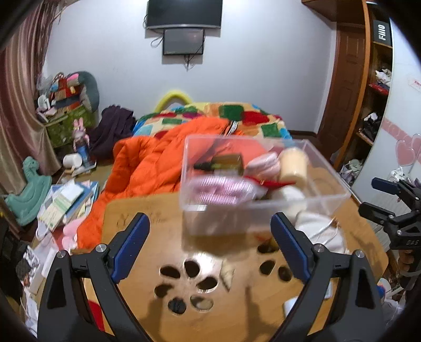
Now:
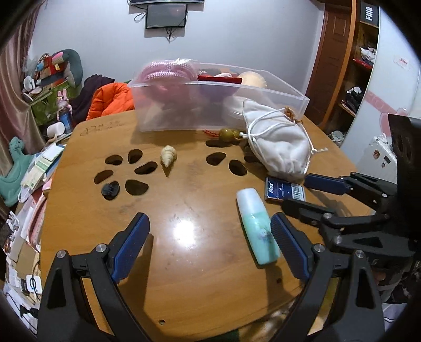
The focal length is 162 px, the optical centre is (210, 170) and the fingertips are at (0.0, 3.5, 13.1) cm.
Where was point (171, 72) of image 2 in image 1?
[229, 199]
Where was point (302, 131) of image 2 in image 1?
[341, 236]
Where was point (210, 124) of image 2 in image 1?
[259, 225]
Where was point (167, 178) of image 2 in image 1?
[228, 293]
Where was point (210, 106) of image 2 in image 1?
[261, 211]
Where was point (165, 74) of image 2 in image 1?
[223, 201]
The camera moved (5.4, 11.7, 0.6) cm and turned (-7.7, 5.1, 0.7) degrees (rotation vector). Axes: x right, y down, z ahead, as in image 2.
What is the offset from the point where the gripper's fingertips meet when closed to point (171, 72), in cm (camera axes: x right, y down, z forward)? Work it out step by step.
Match in image 1: (229, 199)
Lens distortion: too large to triangulate
Depth ≈ 15.4 cm
Right of the camera ≈ -4.4 cm
Down from the camera ≈ -10.9 cm
From the fingertips = (right, down, depth) - fingertips = (-4.4, -10.9, 15.4) - (0.0, 3.5, 13.1) = (-4.4, -14.4, 2.3) cm
Between the fingers? no
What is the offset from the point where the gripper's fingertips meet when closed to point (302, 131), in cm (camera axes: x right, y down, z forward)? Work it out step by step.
Match in image 1: (341, 236)
Lens distortion: too large to triangulate
Depth ≈ 17.6 cm
Right of the camera ≈ 11.6 cm
Down from the camera ≈ -4.9 cm
From the fingertips = (right, down, depth) - fingertips = (11.6, -4.9, 17.6) - (0.0, 3.5, 13.1) = (11.6, -8.4, 4.5) cm
Between the fingers? no
